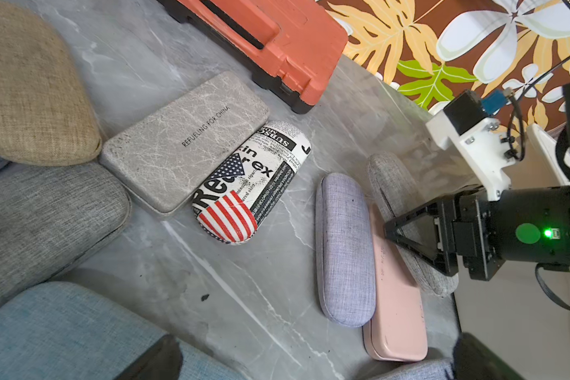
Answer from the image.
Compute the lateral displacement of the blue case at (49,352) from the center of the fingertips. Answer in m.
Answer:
It comes to 0.136 m left.
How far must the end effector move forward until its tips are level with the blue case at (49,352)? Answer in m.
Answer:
The blue case at (49,352): 0.030 m.
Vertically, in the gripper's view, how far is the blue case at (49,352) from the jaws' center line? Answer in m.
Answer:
The blue case at (49,352) is 0.044 m down.
